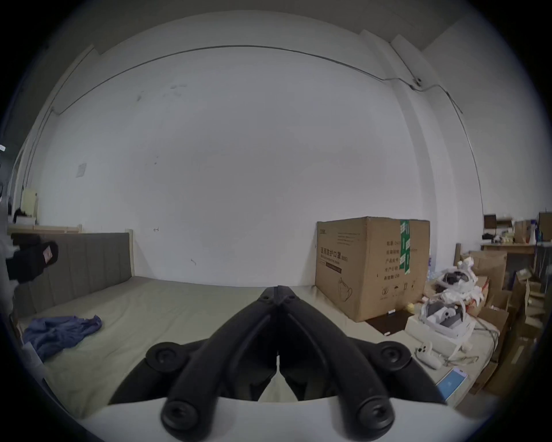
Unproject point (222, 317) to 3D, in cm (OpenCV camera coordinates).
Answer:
(-25.1, 45.2, 65.9)

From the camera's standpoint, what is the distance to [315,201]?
1249 mm

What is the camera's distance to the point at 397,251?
0.647m

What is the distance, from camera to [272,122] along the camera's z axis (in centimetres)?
123.8

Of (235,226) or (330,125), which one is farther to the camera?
(330,125)

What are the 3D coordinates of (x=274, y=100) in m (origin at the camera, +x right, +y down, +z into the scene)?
(-0.017, -1.122, 1.253)

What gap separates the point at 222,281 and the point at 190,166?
92.2 cm

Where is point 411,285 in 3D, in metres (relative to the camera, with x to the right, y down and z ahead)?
(0.751, 0.357, 0.654)

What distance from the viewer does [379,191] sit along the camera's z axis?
1.322 m

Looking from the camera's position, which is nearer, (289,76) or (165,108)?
(165,108)

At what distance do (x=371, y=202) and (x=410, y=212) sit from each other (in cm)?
58.8

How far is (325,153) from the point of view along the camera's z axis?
1278mm

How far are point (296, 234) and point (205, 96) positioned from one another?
1539mm

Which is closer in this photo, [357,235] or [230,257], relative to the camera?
[357,235]

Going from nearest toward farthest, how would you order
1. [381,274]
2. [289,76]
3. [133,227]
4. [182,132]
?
1. [381,274]
2. [133,227]
3. [182,132]
4. [289,76]

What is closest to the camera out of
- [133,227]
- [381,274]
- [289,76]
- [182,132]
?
[381,274]

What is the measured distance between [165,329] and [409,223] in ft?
4.062

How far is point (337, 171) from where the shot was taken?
1283 millimetres

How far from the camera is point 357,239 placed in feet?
2.311

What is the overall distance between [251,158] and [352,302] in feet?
3.830

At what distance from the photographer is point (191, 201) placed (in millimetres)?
1121

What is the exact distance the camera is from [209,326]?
1.845 ft

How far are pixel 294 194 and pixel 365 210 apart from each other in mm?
655
